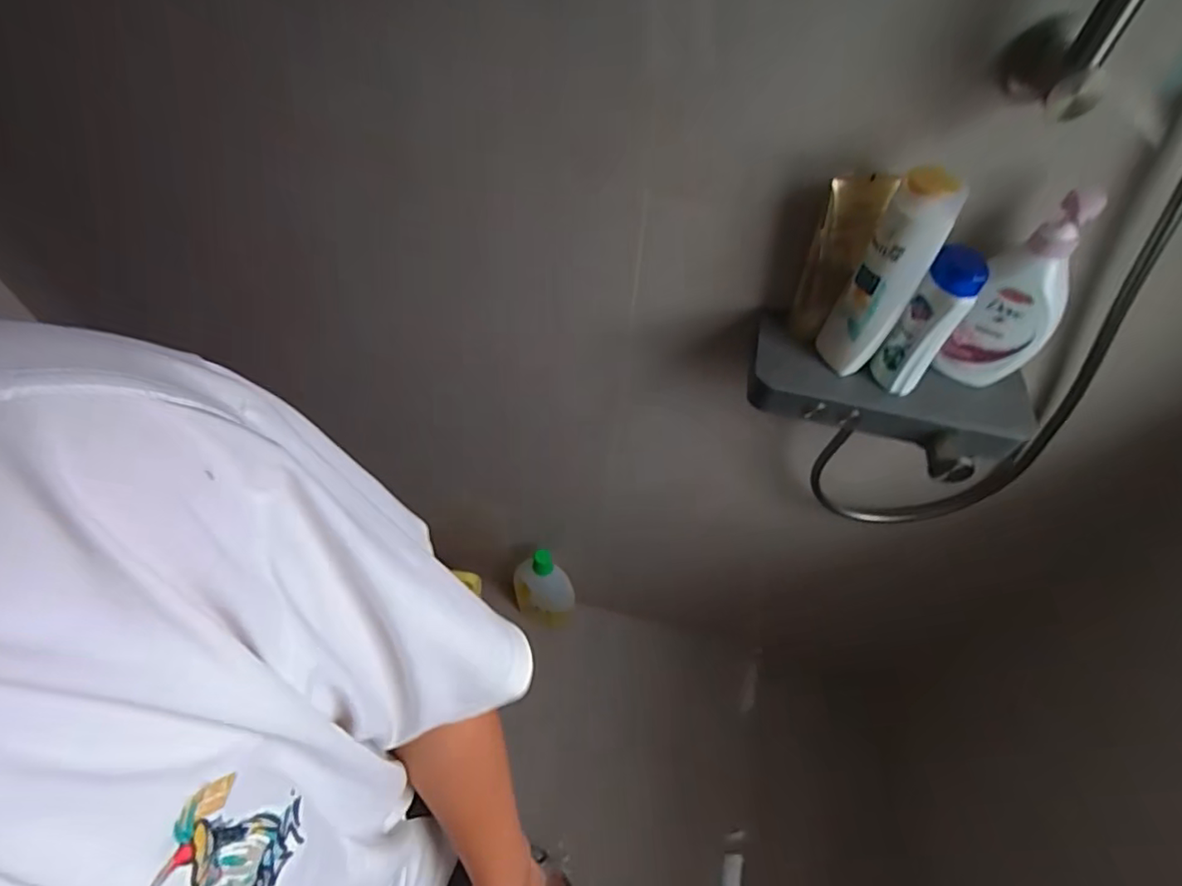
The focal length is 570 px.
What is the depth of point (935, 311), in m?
0.553
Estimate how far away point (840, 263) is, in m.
0.584
